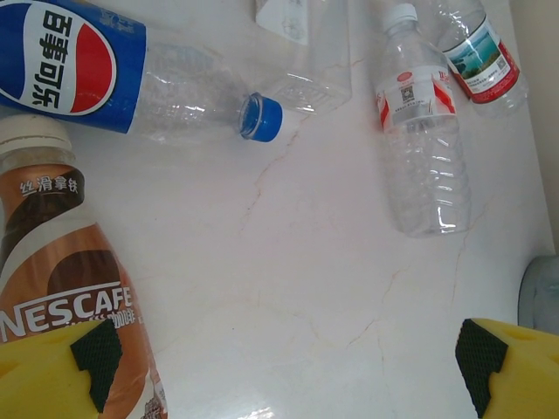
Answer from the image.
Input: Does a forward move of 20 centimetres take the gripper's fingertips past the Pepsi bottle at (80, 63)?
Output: Yes.
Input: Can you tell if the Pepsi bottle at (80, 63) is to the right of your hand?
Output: No.
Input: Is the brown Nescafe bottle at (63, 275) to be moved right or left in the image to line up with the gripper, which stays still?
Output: right
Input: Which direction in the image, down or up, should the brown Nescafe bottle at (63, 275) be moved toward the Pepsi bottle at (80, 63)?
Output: up
